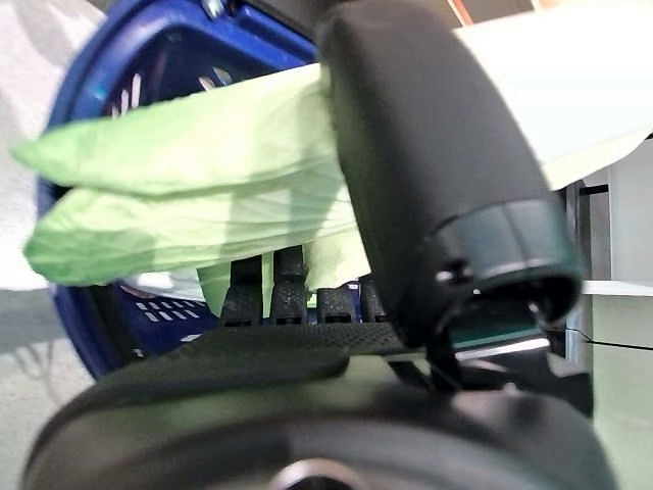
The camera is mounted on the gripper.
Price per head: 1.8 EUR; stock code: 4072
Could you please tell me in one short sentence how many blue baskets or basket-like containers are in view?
There is one blue basket-like container in view.
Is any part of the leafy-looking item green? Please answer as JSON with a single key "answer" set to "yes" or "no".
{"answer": "yes"}
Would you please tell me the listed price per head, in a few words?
1.8 EUR per head
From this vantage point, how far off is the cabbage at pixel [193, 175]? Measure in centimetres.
About 10.7 cm.
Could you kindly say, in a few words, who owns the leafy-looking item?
Can't tell from the photo.
